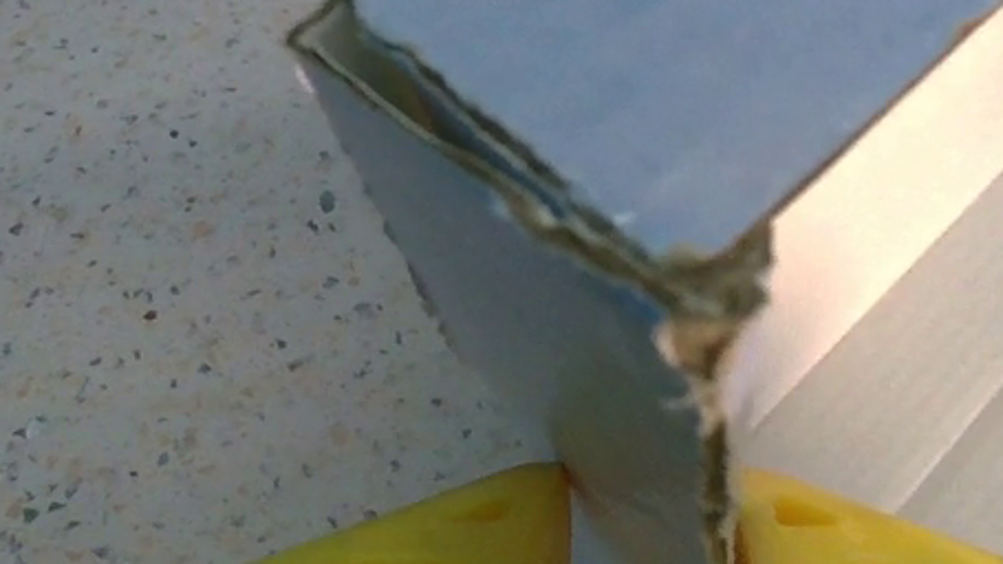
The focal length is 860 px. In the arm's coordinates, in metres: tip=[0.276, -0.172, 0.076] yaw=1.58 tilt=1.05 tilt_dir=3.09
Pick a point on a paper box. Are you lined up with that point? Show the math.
Paper box: at (810, 137)
Going straight down, the gripper lands at: (642, 516)
Offset right in the picture ≈ 0.007 m
Offset up in the picture ≈ 0.013 m
Picture right, in the arm's axes = (cos(yaw), sin(yaw)) = (cos(1.58), sin(1.58)) = (-0.009, 1.000)
Picture up, in the arm's axes = (-sin(yaw), cos(yaw)) = (-1.000, -0.009)
Move = offset right × picture right + offset up × picture up = 0.007 × (-0.009, 1.000) + 0.013 × (-1.000, -0.009) = (-0.013, 0.007) m
Target = tip + move = (0.276, -0.172) + (-0.013, 0.007) = (0.263, -0.165) m
Distance to move = √((-0.013)² + 0.007²) = 0.015 m
Lined up (within 0.02 m)? 0.015 < 0.02, so yes
